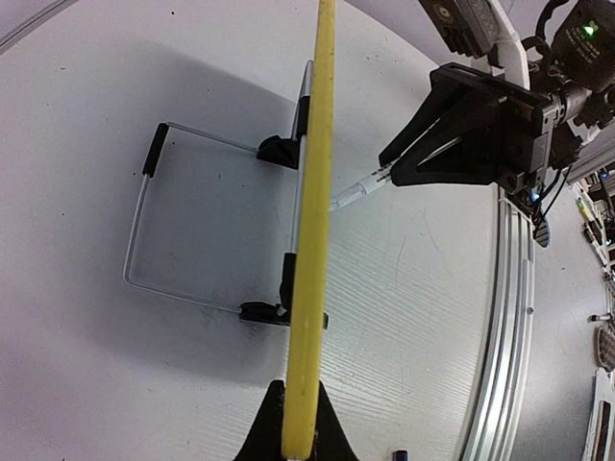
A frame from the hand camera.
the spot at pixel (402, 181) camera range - 20 centimetres
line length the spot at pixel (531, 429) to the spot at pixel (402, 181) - 44 centimetres
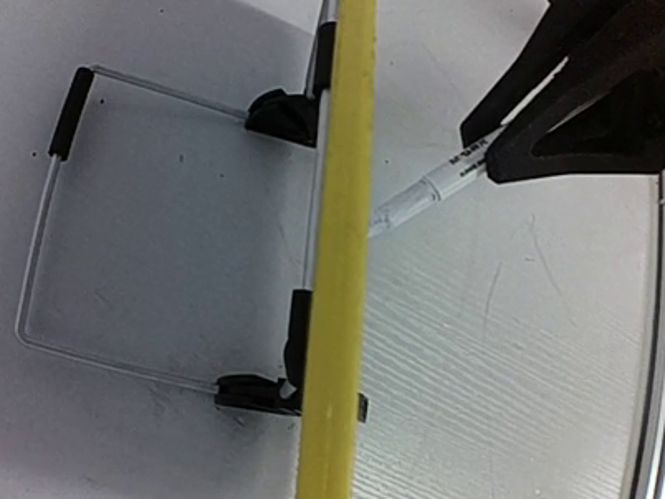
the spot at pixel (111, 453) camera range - 23 centimetres
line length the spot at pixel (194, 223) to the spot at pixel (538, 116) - 18 centimetres
